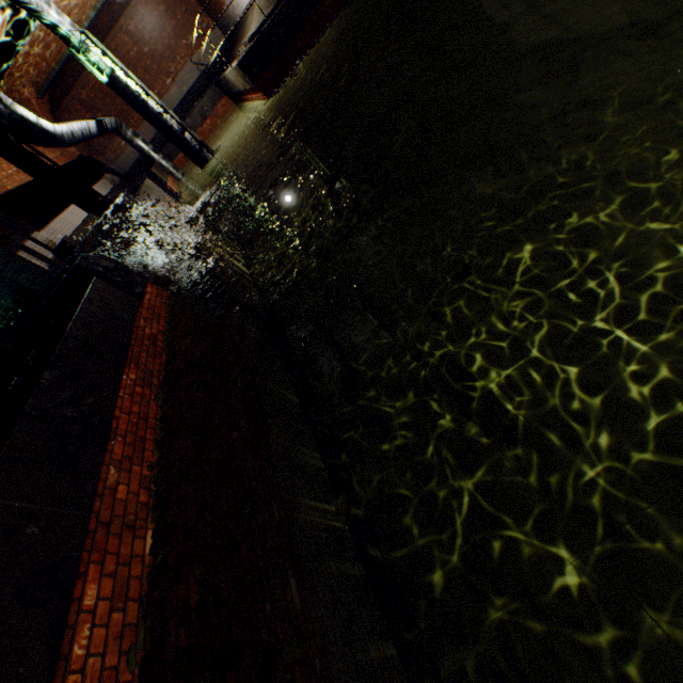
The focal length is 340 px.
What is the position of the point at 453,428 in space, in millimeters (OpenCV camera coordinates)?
(1882, 1467, 5762)

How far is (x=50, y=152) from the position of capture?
45.4ft

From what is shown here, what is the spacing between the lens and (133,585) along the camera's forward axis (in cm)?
255

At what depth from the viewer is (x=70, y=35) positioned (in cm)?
1002

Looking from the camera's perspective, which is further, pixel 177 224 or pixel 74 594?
pixel 177 224

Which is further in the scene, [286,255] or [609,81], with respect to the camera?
[286,255]

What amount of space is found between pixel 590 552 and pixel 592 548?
2.2 inches

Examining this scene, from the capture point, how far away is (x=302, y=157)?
14.7 meters

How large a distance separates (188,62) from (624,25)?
2050 centimetres

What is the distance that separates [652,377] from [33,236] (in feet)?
42.1

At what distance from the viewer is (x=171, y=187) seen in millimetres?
14508

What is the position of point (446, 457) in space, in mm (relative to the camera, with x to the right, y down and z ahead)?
(1707, 1881, 5547)

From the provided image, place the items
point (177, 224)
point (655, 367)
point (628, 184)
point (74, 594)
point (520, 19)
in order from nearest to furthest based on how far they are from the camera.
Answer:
point (74, 594) < point (655, 367) < point (628, 184) < point (520, 19) < point (177, 224)

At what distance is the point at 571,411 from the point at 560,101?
6.96 metres

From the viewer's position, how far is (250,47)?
991 centimetres

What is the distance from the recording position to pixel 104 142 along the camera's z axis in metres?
19.2

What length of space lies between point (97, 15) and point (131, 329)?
16.9m

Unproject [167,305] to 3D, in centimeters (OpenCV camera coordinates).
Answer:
(-318, -65, 623)

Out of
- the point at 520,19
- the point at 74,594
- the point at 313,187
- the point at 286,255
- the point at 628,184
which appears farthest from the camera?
the point at 313,187

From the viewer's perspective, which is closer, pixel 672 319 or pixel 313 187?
pixel 672 319

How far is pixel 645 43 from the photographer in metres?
6.37

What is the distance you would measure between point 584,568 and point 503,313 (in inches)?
162

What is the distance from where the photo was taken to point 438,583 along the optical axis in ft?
14.7
